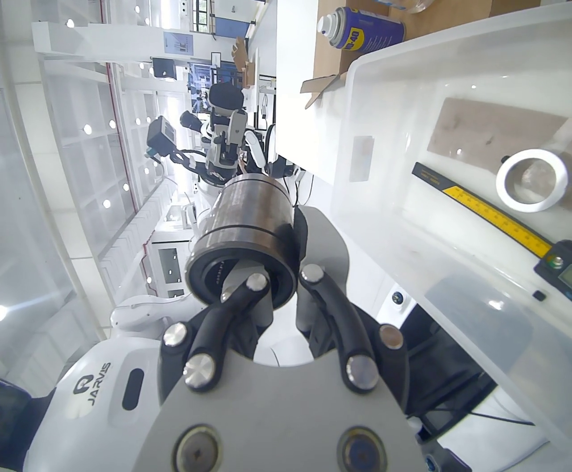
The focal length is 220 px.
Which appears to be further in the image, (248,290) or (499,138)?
(499,138)

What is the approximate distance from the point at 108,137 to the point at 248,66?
16.123ft

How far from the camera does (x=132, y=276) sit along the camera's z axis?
5.570 meters

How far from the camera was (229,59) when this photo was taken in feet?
16.988

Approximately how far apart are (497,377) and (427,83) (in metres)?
0.295

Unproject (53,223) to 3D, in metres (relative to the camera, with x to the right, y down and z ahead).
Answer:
(-4.502, -0.081, 3.833)

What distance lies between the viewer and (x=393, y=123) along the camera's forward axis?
27.4cm

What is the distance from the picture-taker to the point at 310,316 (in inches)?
3.40

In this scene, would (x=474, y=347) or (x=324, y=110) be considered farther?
(x=324, y=110)

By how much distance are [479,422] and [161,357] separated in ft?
2.874

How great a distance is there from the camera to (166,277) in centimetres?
580.0

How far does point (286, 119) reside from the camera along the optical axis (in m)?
0.811

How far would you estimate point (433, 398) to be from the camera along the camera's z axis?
25.25 inches

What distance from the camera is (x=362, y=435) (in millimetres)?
47

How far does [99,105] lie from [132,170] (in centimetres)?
172.9

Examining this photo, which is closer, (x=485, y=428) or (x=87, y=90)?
(x=485, y=428)

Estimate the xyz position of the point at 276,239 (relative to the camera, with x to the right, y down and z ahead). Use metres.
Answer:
(-0.004, 0.006, 0.105)

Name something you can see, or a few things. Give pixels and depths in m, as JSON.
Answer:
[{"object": "dark steel cylindrical bearing", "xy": [248, 237], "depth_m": 0.101}]
